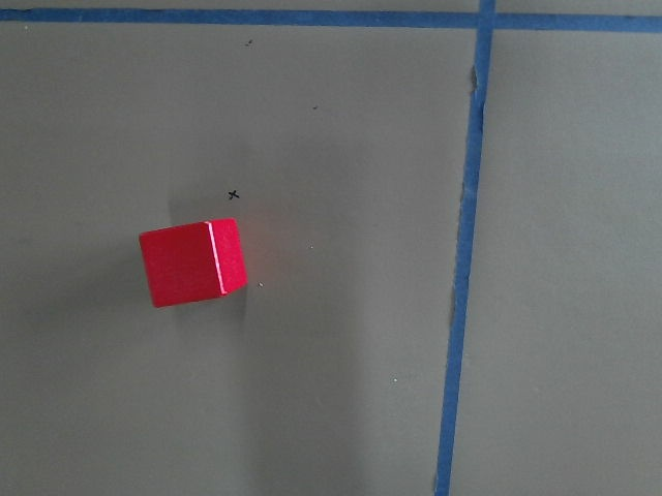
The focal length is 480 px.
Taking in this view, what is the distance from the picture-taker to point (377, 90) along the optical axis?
12.78 inches

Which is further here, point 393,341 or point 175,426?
point 175,426

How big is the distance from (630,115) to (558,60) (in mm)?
58

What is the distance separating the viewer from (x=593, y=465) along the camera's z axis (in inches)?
12.91

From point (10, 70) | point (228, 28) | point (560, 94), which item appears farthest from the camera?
point (10, 70)

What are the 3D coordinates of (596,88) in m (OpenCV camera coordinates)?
(0.170, -0.102, 0.307)

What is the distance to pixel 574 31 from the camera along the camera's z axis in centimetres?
30.5

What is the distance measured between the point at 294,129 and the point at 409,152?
0.081 meters

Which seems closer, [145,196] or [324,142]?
[324,142]

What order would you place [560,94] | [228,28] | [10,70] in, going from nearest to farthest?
[560,94], [228,28], [10,70]

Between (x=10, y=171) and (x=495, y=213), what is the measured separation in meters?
0.362

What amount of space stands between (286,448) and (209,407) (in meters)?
0.066

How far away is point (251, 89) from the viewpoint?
13.22 inches

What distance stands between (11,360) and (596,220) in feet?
1.471

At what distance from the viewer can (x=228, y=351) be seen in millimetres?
356

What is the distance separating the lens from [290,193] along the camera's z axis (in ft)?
1.113

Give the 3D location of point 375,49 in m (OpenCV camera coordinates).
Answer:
(0.029, -0.133, 0.322)

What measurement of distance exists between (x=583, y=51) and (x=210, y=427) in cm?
37.0

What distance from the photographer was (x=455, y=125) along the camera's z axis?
32.0 centimetres

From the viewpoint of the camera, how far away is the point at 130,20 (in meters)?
0.343

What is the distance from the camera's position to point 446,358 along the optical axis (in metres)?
0.335

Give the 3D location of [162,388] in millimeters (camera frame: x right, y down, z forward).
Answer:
(-130, 109, 366)
